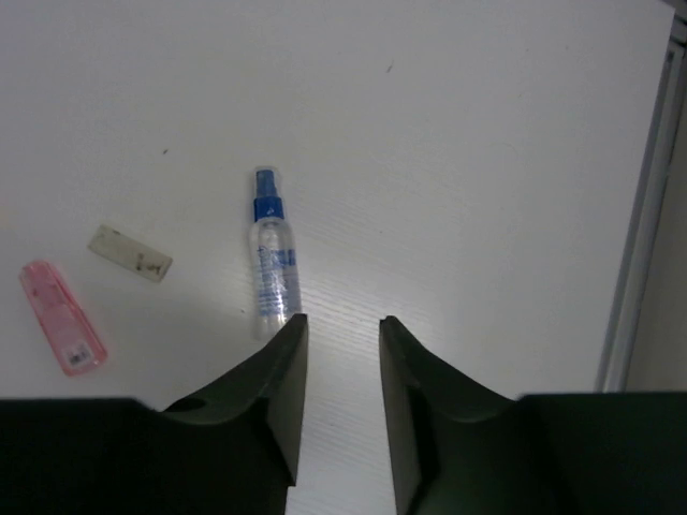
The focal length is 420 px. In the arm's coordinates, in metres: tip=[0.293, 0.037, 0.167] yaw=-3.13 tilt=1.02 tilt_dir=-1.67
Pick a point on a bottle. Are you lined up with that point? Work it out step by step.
Bottle: at (277, 290)
Where the gripper would land if lowered straight down: (302, 326)
Offset right in the picture ~ -0.020 m
Offset up in the picture ~ 0.025 m
Picture right, in the arm's axes = (cos(yaw), sin(yaw)) = (cos(-3.13), sin(-3.13)) = (-1.000, -0.012)
Picture up, in the arm's axes = (-sin(yaw), cos(yaw)) = (0.012, -1.000)
Move = offset right * picture right + offset up * picture up = -0.020 * (-1.000, -0.012) + 0.025 * (0.012, -1.000) = (0.020, -0.025) m
New position = tip + move = (0.293, 0.037) + (0.020, -0.025) = (0.313, 0.012) m
Distance to move = sqrt(0.020**2 + (-0.025)**2) = 0.032 m
Lined up (within 0.02 m)? 0.032 >= 0.02, so no
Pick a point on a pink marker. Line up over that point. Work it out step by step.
Pink marker: at (79, 351)
Where the gripper would land if lowered straight down: (302, 326)
Offset right in the picture ~ -0.151 m
Offset up in the picture ~ -0.016 m
Picture right, in the arm's axes = (cos(yaw), sin(yaw)) = (cos(-3.13), sin(-3.13)) = (-1.000, -0.012)
Picture up, in the arm's axes = (-sin(yaw), cos(yaw)) = (0.012, -1.000)
Move = offset right * picture right + offset up * picture up = -0.151 * (-1.000, -0.012) + (-0.016) * (0.012, -1.000) = (0.151, 0.018) m
New position = tip + move = (0.293, 0.037) + (0.151, 0.018) = (0.444, 0.055) m
Distance to move = sqrt(0.151**2 + 0.018**2) = 0.152 m
Lined up to begin with (within 0.02 m)? 0.152 >= 0.02, so no
